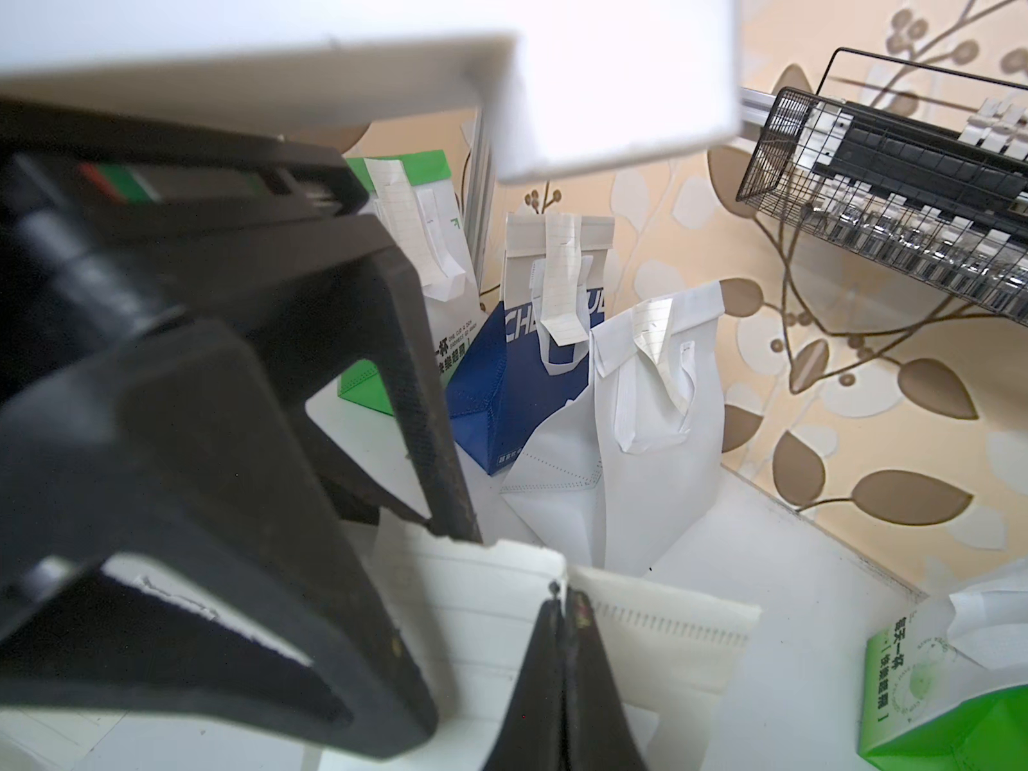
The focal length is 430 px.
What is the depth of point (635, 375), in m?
0.377
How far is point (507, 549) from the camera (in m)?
0.095
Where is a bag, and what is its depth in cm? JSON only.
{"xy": [518, 376], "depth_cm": 46.9}
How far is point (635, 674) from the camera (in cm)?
10.1
